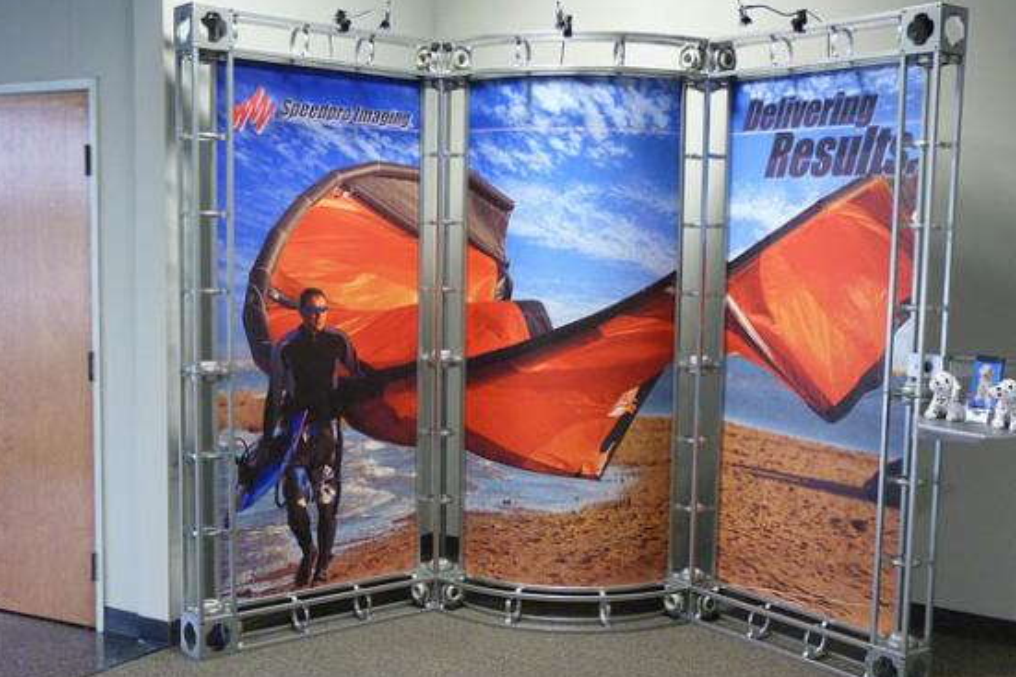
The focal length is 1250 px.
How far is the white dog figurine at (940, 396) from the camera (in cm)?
409.8
